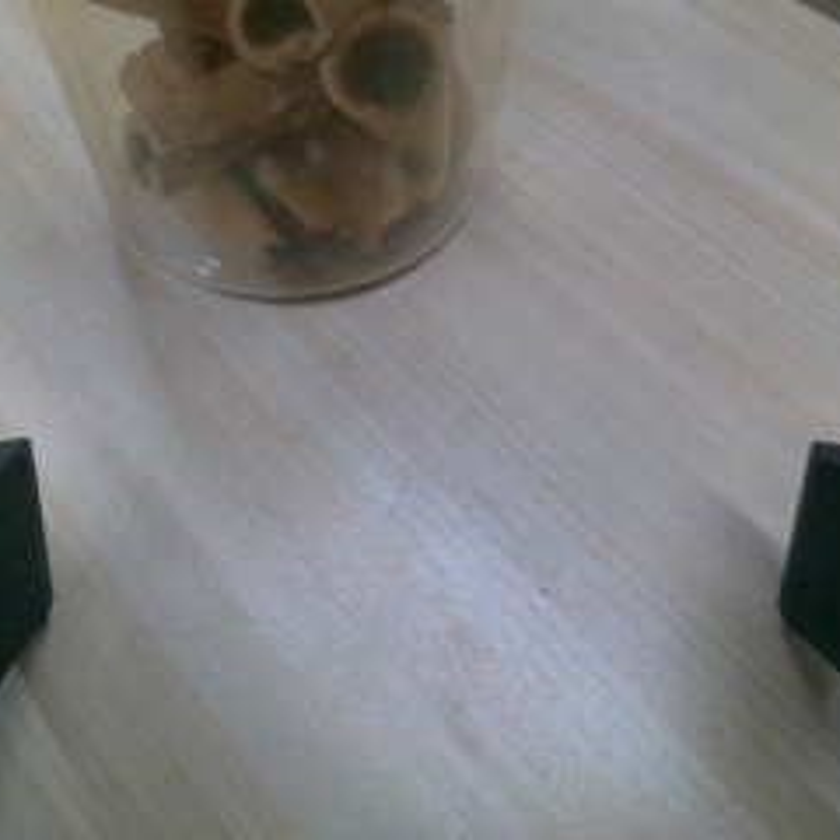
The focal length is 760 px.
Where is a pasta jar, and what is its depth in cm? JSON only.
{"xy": [281, 117], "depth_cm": 9.4}
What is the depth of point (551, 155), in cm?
13.2
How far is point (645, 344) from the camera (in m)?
0.114
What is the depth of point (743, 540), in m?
0.101
